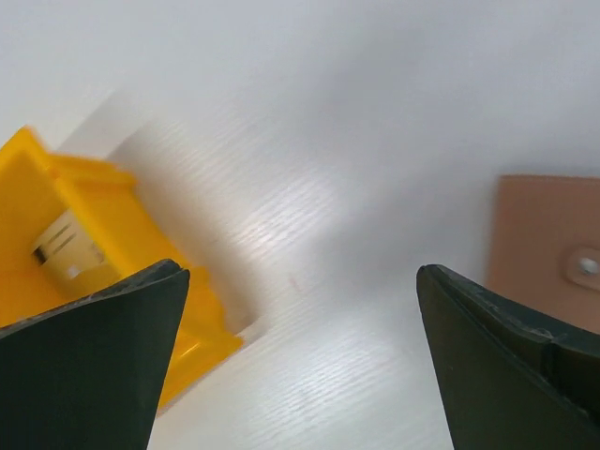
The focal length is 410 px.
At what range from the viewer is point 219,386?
0.983 ft

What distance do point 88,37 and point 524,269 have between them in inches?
13.86

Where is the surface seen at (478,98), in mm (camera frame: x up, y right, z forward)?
(82, 117, 260)

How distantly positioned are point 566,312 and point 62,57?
1.307ft

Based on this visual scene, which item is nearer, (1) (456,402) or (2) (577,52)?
(1) (456,402)

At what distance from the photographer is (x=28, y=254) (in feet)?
1.022

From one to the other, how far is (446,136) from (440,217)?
5.3 cm

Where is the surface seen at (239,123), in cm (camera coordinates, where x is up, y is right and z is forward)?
(7.3, -4.3, 29.1)

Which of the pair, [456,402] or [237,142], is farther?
[237,142]

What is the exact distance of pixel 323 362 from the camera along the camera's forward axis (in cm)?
28.4

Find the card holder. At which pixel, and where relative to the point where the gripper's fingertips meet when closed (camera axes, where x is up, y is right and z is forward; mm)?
(562, 248), offset (4, 154, 83)

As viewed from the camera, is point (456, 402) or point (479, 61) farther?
point (479, 61)

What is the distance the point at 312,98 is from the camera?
0.920ft

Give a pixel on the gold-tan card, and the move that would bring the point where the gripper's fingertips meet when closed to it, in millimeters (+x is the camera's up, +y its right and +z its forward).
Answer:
[67,255], offset (-6, -179, 163)

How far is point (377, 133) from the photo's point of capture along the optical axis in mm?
273

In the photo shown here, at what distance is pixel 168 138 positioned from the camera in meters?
0.301

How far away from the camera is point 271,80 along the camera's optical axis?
0.936ft

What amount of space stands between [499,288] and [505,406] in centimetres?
18.1

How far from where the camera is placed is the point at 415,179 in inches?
10.60
